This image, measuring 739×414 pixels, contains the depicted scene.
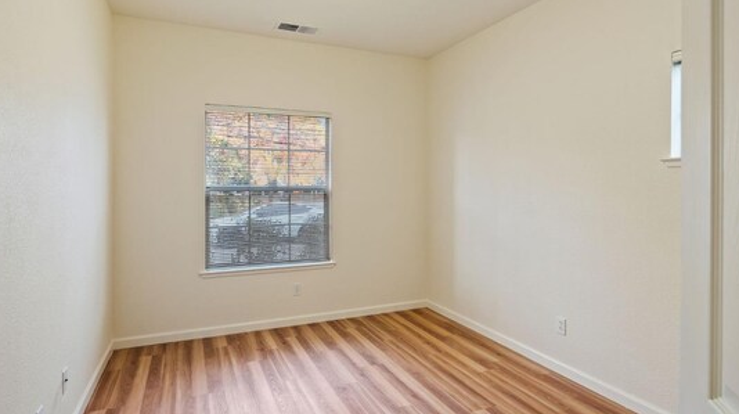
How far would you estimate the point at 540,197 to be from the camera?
3071 mm

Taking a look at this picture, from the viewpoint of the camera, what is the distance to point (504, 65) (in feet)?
11.0

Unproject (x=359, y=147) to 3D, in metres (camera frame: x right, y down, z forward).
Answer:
(-0.11, -0.59, 4.13)

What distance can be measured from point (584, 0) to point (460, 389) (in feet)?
8.57

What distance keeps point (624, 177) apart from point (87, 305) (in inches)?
129

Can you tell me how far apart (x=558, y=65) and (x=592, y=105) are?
42cm

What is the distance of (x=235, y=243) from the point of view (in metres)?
3.73

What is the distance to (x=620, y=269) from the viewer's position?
2.52 m

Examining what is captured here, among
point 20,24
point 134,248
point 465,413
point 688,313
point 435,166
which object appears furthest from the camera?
point 435,166

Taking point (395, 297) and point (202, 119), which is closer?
point (202, 119)

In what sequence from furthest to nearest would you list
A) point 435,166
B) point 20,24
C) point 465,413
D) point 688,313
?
point 435,166
point 465,413
point 20,24
point 688,313

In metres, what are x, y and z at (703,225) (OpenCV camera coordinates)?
(0.55, 0.03, 0.69)

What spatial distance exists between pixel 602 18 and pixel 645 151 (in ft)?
2.90

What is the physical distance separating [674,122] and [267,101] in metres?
2.97

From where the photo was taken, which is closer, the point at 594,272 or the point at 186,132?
the point at 594,272

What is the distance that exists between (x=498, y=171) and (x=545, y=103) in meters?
0.68

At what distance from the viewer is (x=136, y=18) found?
325cm

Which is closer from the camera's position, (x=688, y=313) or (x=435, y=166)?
(x=688, y=313)

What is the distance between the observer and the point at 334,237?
4.06 meters

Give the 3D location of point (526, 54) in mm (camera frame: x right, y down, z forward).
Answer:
(1183, -1152, 3147)

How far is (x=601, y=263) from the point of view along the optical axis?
2635 mm

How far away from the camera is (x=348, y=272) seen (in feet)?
13.6

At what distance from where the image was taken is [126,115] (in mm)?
3252
